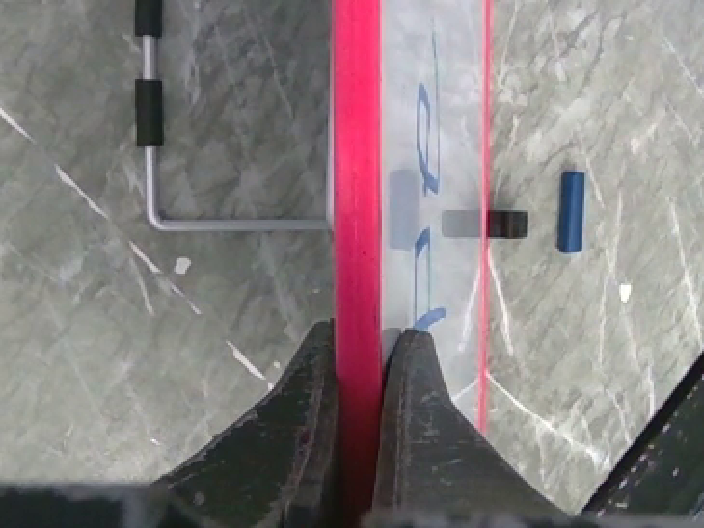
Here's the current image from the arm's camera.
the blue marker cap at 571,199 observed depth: 0.429 m
